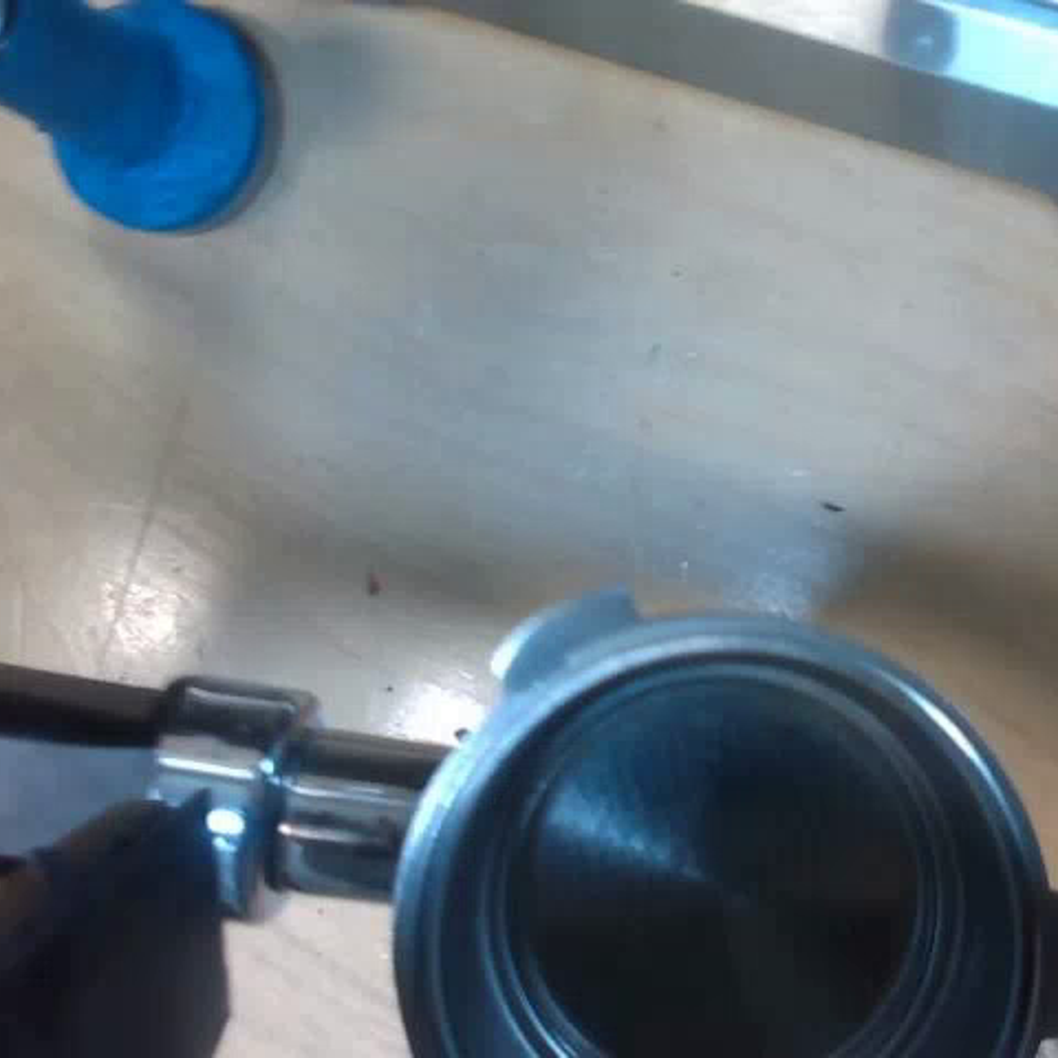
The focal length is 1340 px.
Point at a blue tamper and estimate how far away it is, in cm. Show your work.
Position in the image: (146, 89)
Edge pixels: (25, 115), (274, 115)
Apparent span = 274 - 25 = 249 px
Physical span: about 5.3 cm
Depth = focal length * physical span / apparent span = 1340 * 5.3 / 249 = 28.5 cm
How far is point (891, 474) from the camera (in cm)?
27.5
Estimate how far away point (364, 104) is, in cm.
29.7
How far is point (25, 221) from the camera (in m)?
0.313
